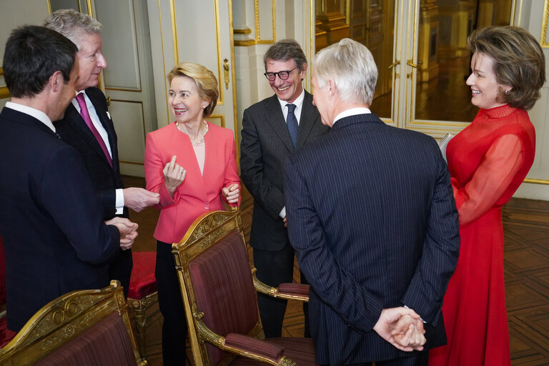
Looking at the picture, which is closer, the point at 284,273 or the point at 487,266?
the point at 487,266

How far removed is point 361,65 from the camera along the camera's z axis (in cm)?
154

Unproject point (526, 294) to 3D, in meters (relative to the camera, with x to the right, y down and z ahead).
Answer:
(1.64, 0.72, 3.44)

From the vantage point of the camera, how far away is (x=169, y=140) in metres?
2.38

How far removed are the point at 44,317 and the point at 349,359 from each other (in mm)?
909

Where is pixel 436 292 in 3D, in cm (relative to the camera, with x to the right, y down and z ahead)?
(51, 34, 166)

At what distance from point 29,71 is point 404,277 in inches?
51.8

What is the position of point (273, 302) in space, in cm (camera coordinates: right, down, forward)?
(-1, 61, 270)

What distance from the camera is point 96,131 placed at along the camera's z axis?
2203 millimetres

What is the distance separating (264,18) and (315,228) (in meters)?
4.68

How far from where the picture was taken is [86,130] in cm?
212

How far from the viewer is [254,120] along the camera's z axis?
2521 mm

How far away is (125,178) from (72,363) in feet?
15.6

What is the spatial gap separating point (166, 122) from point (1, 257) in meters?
3.06

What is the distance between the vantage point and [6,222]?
1692mm

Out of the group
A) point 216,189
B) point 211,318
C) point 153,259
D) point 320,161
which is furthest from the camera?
point 153,259

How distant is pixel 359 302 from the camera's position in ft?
5.18

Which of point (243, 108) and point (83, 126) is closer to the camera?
point (83, 126)

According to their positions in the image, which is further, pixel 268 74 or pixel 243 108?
pixel 243 108

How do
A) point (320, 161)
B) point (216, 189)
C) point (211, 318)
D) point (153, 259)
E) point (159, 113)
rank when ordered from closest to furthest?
point (320, 161), point (211, 318), point (216, 189), point (153, 259), point (159, 113)

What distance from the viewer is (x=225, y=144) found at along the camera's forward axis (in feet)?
8.25

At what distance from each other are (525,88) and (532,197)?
3546 mm

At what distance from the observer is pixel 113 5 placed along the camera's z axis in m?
5.41
